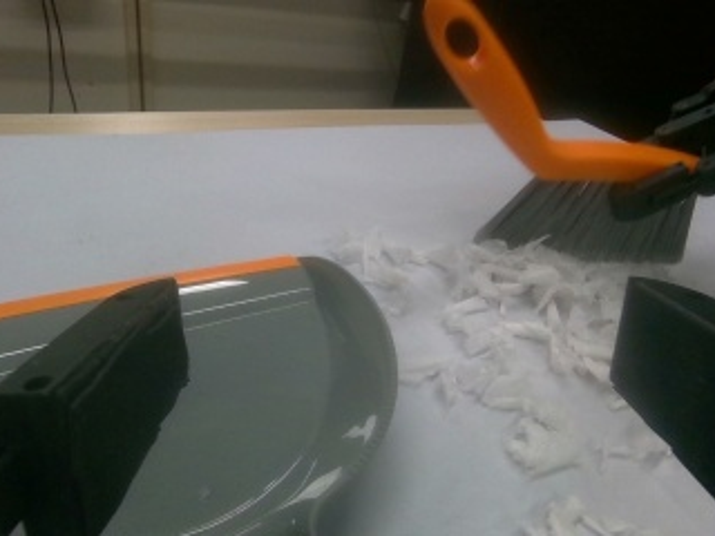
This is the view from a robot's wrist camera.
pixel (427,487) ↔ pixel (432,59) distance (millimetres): 1555
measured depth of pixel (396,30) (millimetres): 1633
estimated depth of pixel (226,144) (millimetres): 383
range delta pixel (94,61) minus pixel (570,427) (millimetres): 1017
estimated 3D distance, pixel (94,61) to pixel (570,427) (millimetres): 1411
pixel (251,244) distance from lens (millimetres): 280
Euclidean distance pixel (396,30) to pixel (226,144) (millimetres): 1453
